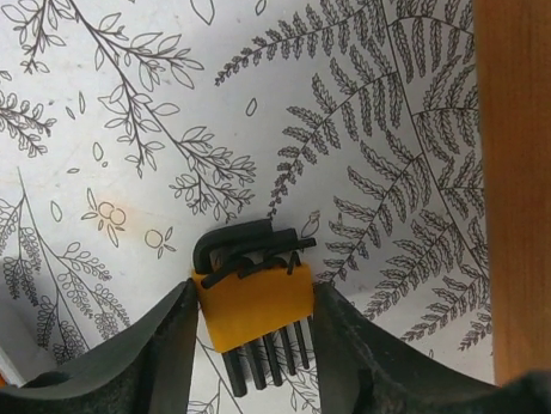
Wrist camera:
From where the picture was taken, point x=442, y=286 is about 15cm away.
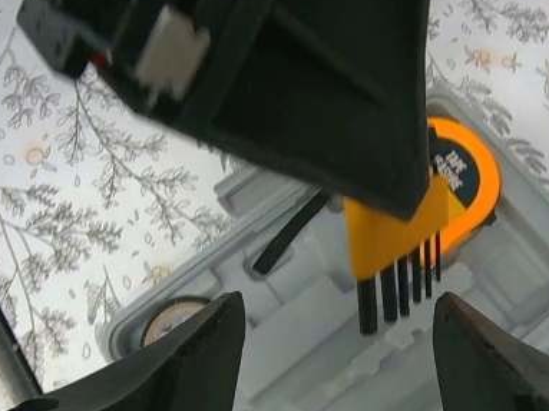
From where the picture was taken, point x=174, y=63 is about 8cm away.
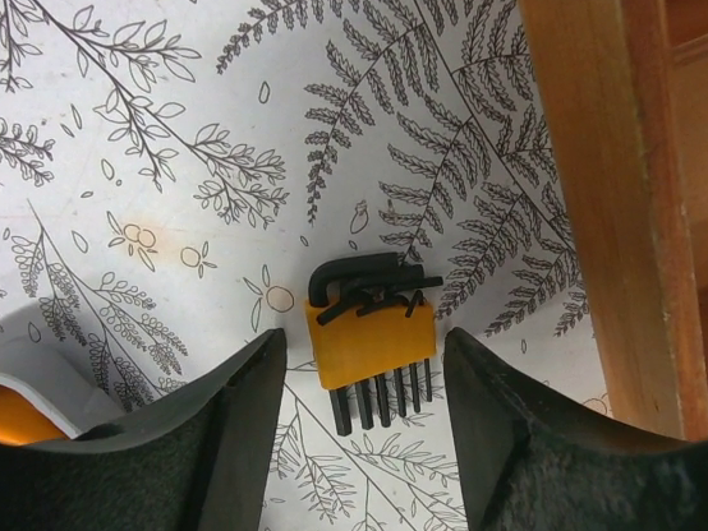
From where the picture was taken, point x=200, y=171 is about 13cm away.
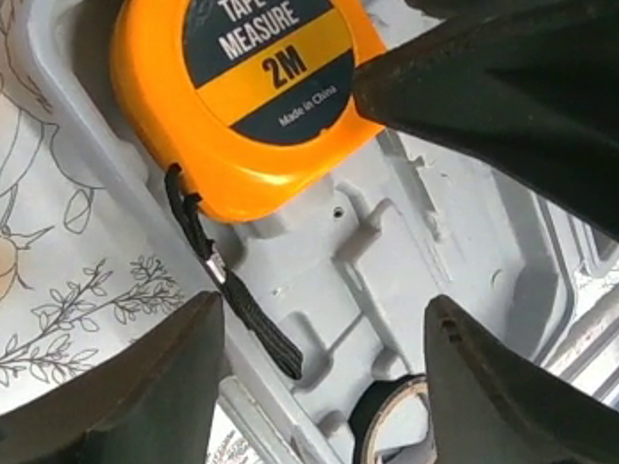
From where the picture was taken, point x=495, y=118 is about 13cm away.
